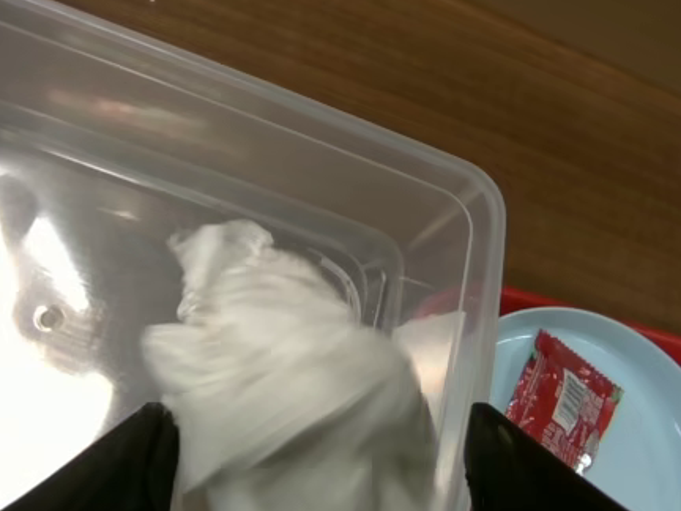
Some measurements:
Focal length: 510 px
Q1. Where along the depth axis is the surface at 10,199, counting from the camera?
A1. 0.245 metres

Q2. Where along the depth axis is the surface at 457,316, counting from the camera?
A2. 0.180 metres

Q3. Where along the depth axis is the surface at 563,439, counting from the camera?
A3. 0.263 metres

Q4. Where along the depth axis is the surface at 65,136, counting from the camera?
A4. 0.256 metres

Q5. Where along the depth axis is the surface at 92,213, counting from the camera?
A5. 0.252 metres

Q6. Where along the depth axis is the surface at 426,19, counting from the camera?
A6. 0.343 metres

